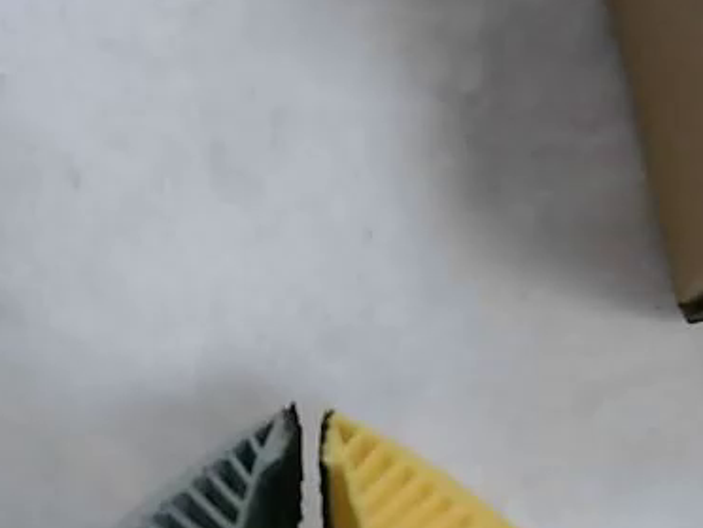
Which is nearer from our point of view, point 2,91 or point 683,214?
point 683,214

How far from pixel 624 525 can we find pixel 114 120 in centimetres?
11.4

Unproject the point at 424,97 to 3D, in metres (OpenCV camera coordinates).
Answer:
(0.013, -0.030, 0.153)

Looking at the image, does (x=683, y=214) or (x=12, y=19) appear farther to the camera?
(x=12, y=19)

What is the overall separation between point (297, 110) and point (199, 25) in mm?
25

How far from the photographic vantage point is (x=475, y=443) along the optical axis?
142mm

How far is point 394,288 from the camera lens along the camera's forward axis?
0.485 feet

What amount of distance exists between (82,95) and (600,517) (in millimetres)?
118

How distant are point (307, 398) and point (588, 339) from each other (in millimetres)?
49

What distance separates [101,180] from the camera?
157 millimetres

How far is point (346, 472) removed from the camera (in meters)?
0.115

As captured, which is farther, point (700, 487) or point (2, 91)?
point (2, 91)

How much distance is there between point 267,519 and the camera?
107 mm

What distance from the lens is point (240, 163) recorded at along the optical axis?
0.507 feet

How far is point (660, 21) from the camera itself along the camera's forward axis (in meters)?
0.124

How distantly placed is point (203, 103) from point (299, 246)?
0.107 ft

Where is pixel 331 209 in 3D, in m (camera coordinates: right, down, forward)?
(-0.004, -0.010, 0.151)

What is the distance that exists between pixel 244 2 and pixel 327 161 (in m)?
0.035

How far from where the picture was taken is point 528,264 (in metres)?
0.146

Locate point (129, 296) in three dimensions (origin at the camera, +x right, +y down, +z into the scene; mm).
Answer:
(-40, 6, 153)

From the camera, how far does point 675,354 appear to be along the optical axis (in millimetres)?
141
